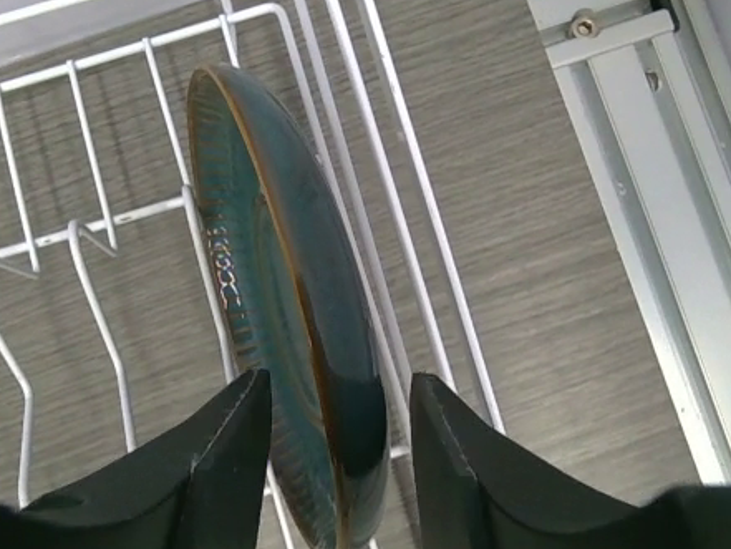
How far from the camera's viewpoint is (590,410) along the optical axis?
0.25 m

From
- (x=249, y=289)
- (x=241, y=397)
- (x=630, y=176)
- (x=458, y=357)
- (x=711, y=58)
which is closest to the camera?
(x=241, y=397)

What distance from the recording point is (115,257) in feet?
0.84

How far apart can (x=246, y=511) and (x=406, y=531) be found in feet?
0.49

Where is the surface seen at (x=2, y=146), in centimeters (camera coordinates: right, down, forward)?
(-14.6, -5.1, 25.8)

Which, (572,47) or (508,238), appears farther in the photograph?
(572,47)

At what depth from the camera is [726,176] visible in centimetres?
29.1

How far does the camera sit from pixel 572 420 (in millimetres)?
251

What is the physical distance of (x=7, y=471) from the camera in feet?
0.81

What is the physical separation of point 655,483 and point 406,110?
176 millimetres

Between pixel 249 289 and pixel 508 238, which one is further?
pixel 508 238

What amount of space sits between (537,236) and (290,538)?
152mm

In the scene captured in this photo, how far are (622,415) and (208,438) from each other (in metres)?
0.20

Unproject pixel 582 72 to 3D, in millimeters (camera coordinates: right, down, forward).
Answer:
(94, -88, 288)

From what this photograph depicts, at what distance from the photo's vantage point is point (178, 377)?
25.1cm

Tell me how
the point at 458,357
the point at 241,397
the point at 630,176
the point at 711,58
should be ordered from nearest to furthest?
the point at 241,397
the point at 458,357
the point at 630,176
the point at 711,58

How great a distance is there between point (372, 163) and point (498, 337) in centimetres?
8.5

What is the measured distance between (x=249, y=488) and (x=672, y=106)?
10.25 inches

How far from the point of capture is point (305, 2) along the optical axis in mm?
265

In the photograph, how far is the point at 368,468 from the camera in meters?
0.14

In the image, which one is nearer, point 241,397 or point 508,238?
point 241,397

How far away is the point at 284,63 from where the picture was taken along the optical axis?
0.861 feet

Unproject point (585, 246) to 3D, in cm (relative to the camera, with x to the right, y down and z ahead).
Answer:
(8.7, -1.1, 25.9)
